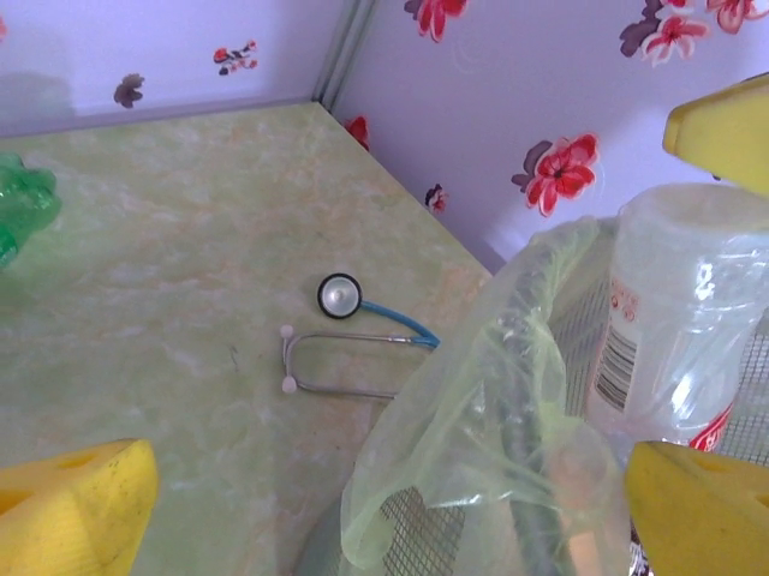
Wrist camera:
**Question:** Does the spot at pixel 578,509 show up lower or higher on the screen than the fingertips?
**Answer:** lower

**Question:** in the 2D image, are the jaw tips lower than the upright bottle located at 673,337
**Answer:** yes

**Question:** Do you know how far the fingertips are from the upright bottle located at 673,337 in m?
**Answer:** 0.131 metres

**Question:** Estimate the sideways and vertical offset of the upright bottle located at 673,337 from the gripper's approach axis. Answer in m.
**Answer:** 0.104 metres right / 0.028 metres down

